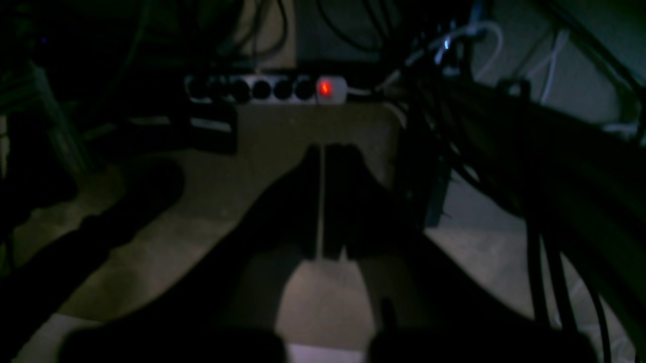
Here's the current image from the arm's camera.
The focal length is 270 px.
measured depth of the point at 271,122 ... 28.1 cm
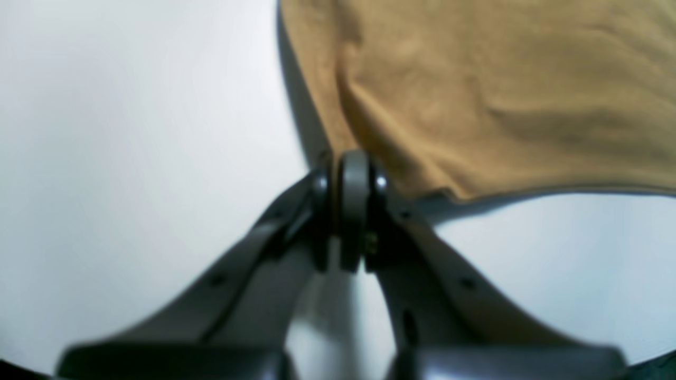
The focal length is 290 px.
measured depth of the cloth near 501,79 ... 15.2 cm
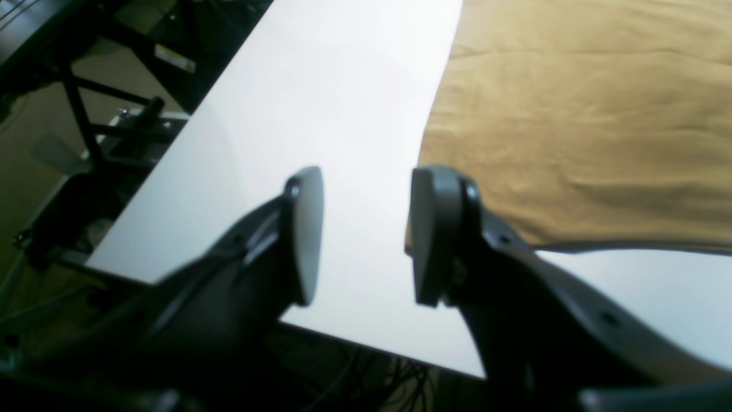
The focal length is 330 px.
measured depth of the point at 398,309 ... 20.3 cm
